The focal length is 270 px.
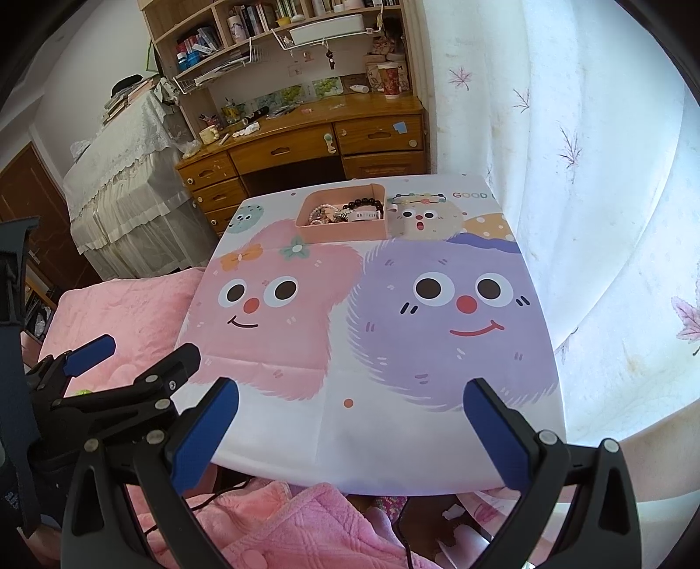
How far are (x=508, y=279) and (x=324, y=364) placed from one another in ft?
1.071

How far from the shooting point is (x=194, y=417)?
77 mm

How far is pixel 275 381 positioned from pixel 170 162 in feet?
4.616

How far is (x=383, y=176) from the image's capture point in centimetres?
103.9

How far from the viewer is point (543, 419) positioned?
263mm

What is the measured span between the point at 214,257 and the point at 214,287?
10.2 cm

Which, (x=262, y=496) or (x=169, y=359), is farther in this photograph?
(x=262, y=496)

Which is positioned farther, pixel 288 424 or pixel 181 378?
pixel 288 424

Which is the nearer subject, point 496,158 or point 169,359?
point 169,359

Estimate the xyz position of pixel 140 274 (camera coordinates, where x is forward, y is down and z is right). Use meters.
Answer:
(1.518, -0.200, -1.555)

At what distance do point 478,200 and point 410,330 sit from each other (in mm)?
359

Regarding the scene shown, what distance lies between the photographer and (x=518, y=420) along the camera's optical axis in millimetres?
75

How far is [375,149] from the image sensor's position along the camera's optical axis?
939 mm

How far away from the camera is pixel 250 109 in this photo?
1.217 meters

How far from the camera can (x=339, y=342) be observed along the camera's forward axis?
392 millimetres

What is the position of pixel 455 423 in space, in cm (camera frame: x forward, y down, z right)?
(29.4, 15.4, 13.1)

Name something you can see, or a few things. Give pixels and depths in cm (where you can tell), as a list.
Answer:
- pink jewelry box [346,232]: 49.1 cm
- cartoon-monster cloth [372,447]: 29.9 cm
- thin bead bracelet [418,198]
- black bead bracelet [365,202]

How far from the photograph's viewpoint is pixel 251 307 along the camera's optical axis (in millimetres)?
464
